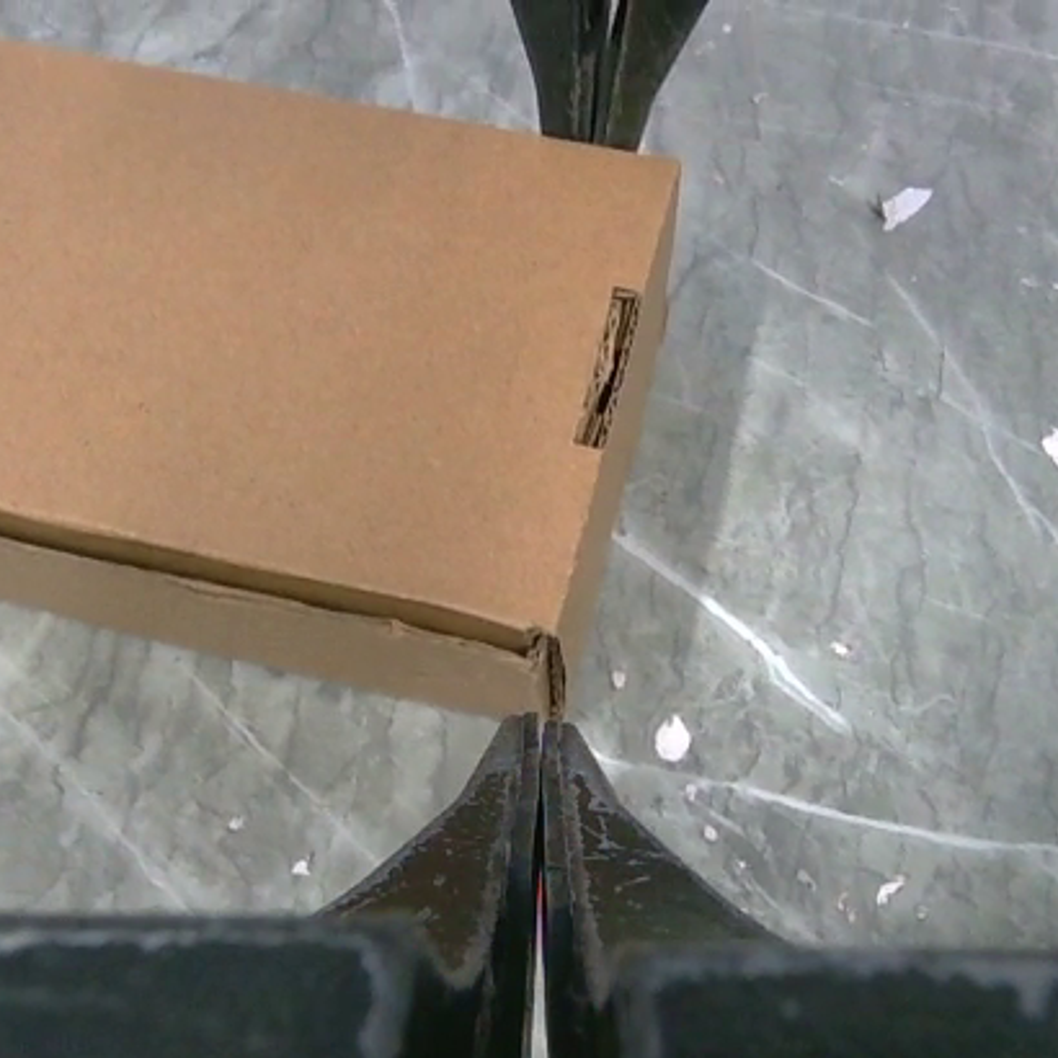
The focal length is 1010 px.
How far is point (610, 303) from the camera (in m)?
0.161
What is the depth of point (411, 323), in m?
0.159
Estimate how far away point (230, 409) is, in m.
0.154
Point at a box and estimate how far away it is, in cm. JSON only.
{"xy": [243, 372], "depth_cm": 15.6}
